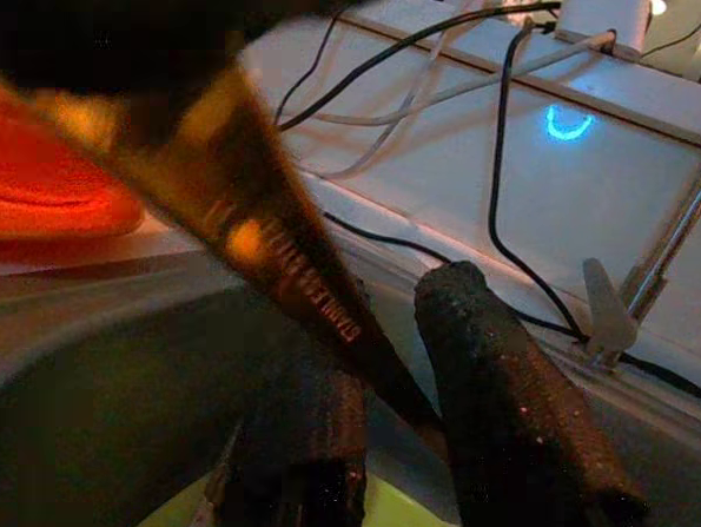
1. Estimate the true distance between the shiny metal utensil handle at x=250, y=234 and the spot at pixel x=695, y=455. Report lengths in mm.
approximately 419 mm
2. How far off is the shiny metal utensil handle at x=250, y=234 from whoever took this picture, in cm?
approximately 5.6 cm
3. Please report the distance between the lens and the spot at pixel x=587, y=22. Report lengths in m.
approximately 0.381 m
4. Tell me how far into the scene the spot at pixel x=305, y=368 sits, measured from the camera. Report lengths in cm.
approximately 7.0 cm
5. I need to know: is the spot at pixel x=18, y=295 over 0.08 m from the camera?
yes
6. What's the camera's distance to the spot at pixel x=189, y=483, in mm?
approximately 326 mm
